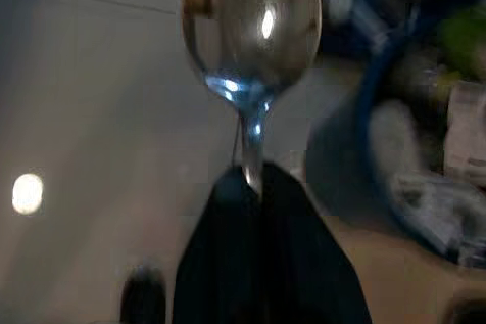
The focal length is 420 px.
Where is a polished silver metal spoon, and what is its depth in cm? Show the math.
Pixel: (250, 6)
Endpoints: (186, 41), (318, 41)
Size in the image = 318 − 186 = 132 px
True size ≈ 3.6 cm
Distance from the camera = focal length × true size / size in the image = 420 × 3.6 / 132 = 11.5 cm
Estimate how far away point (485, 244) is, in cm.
47.3
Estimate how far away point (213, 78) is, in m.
0.110
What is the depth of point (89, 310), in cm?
65.0
